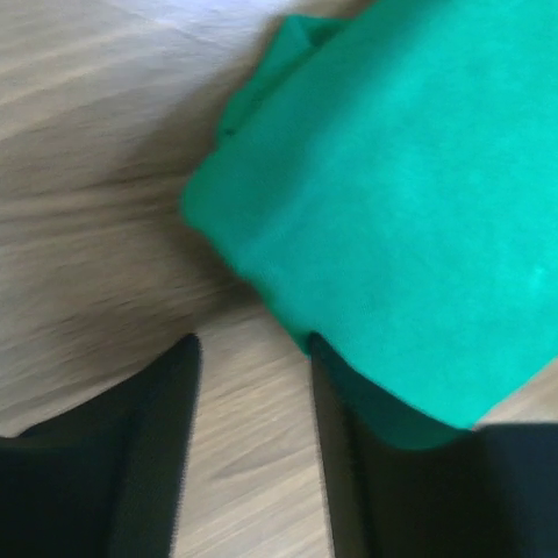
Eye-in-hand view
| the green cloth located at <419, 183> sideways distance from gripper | right: 1.8 inches |
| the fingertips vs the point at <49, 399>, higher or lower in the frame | higher |
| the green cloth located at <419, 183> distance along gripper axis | 0.8 inches |
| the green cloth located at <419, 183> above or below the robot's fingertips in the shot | above |
